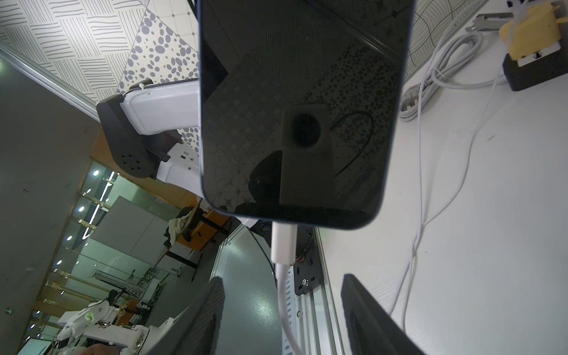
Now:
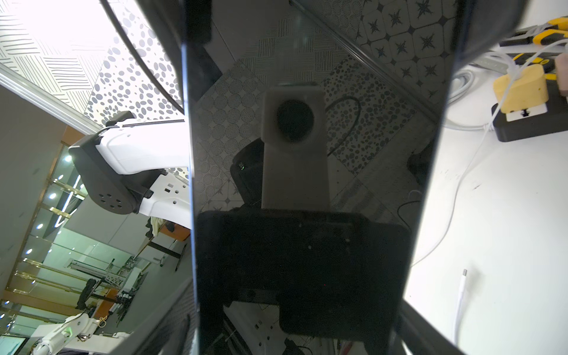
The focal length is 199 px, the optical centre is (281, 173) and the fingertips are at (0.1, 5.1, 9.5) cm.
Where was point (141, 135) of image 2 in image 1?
[160, 93]
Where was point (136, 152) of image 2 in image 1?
[155, 110]
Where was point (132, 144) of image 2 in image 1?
[152, 101]
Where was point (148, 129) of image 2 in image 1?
[166, 89]
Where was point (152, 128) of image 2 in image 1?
[170, 88]
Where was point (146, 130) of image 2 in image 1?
[165, 89]
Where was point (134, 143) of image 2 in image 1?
[153, 101]
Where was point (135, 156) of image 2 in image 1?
[154, 114]
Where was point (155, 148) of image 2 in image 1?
[171, 105]
